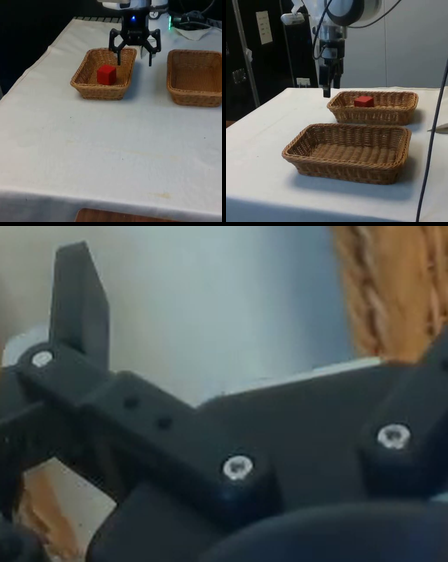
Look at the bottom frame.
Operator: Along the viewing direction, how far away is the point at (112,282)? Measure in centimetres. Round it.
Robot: Estimated at 40 centimetres.
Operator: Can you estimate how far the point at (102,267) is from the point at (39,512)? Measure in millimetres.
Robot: About 94 millimetres apart.
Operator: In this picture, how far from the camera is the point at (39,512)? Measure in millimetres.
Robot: The depth is 379 millimetres.
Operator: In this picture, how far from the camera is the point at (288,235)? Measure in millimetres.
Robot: About 388 millimetres.
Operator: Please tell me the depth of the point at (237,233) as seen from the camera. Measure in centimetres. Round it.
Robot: About 39 centimetres.
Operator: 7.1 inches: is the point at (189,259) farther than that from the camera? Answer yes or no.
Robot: Yes
